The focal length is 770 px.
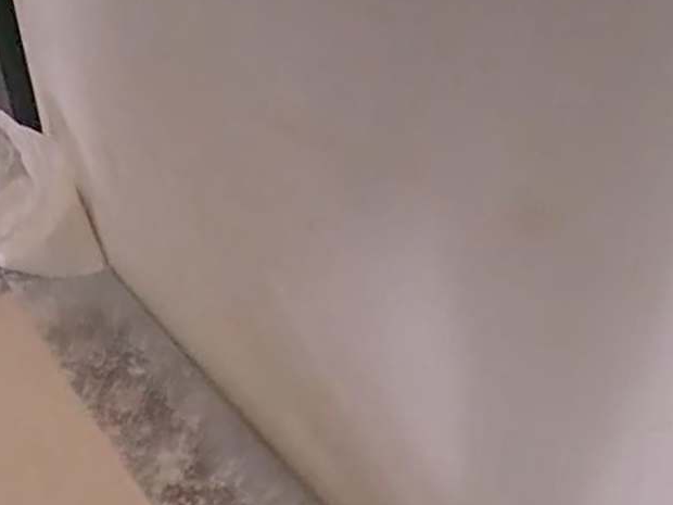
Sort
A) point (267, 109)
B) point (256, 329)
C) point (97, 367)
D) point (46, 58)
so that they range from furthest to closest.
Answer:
point (46, 58) > point (97, 367) > point (256, 329) > point (267, 109)

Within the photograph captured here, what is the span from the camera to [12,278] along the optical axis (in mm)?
784

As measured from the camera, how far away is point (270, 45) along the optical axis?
35.3 centimetres

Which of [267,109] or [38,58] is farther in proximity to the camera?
[38,58]

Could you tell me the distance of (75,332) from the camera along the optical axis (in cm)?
71.5

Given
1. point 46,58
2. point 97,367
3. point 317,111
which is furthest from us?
point 46,58

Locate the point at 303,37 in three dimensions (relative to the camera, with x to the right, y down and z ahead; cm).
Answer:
(-1.4, -8.9, 31.8)

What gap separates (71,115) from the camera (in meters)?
0.733

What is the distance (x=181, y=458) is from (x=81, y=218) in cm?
31.5

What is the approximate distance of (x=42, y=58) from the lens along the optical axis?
0.752 m

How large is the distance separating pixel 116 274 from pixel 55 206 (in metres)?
0.093

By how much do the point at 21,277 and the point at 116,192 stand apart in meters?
0.170

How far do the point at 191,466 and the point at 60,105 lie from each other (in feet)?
1.263

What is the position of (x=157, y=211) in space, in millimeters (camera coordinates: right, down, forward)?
(-148, -34, 635)

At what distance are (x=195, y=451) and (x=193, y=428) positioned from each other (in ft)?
0.078

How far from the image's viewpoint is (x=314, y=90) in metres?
0.345

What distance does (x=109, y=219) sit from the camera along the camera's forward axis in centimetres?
74.5

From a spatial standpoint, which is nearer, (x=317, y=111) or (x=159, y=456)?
(x=317, y=111)

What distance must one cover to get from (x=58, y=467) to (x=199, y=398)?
133 mm

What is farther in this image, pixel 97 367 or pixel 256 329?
pixel 97 367

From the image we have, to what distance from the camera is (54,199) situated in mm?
790

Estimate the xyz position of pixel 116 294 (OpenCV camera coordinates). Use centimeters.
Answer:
(-22.1, 4.2, 77.0)

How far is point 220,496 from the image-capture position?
1.794 ft
